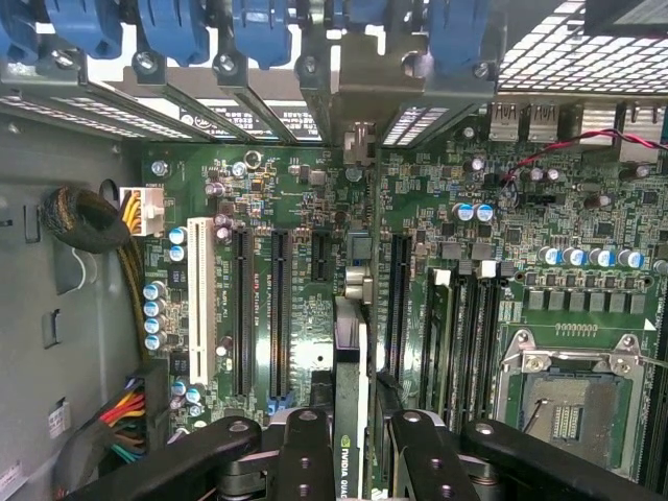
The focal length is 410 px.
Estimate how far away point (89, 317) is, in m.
0.187
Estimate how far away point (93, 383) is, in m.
0.191
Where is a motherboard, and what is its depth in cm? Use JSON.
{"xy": [514, 310], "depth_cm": 21.5}
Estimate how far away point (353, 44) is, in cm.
9.7
